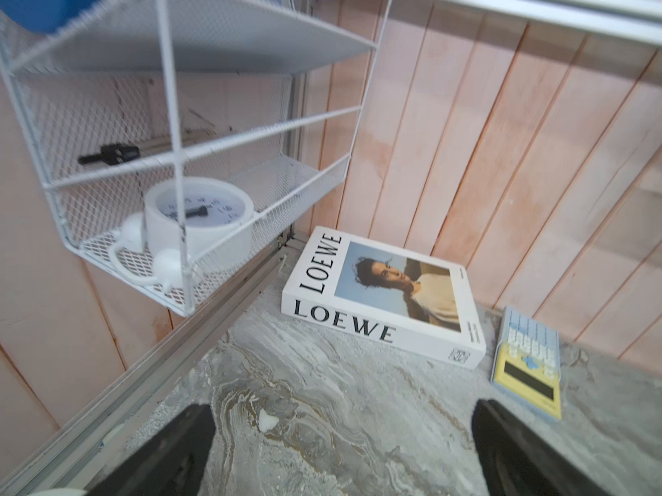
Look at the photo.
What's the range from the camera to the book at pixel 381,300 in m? In this image, the depth of the book at pixel 381,300 is roughly 0.364 m.
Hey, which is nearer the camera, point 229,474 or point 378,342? Looking at point 229,474 and point 378,342, what sits nearer the lens is point 229,474.
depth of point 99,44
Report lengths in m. From the viewpoint of this photo, point 99,44 is 0.151 m away.
